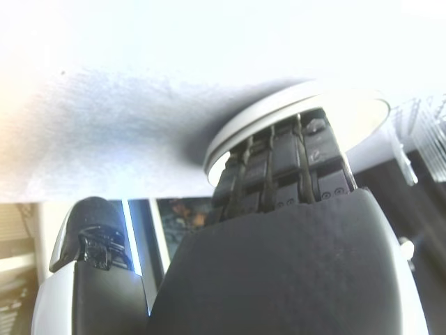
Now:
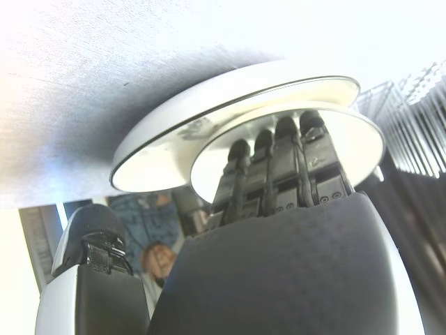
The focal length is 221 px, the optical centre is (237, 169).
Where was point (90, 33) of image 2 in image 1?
[214, 88]
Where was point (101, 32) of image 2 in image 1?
[219, 88]
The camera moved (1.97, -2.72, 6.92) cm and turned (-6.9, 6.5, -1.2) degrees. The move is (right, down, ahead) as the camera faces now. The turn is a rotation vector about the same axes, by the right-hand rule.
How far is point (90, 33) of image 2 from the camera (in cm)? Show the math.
In image 1: (214, 88)
Lens distortion: too large to triangulate
Depth by eye ~ 7.3 cm
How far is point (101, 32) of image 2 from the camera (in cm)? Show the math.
In image 1: (219, 88)
Lens distortion: too large to triangulate
Depth by eye ~ 7.5 cm
